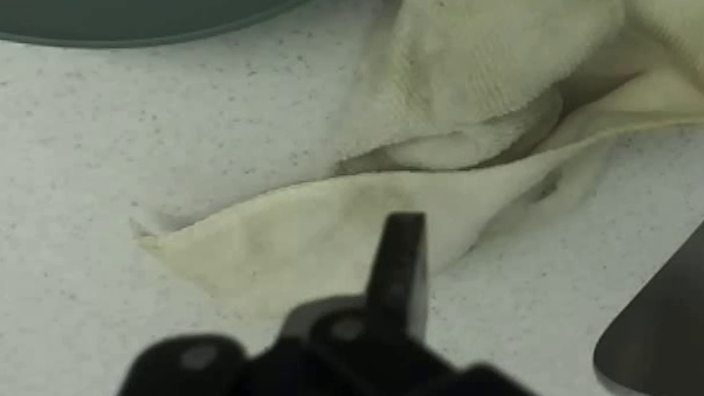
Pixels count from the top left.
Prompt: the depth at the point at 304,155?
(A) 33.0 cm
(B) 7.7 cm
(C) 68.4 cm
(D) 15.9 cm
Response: (A)

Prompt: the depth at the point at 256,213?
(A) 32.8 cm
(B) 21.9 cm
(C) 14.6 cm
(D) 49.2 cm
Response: (A)

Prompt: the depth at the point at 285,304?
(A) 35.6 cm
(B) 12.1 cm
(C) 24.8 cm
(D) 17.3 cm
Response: (A)

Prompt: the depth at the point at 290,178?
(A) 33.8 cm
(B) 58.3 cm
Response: (A)

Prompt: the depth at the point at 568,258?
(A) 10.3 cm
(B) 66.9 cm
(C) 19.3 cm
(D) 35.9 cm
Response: (D)

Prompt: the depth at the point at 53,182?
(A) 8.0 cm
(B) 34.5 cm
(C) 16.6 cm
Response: (B)

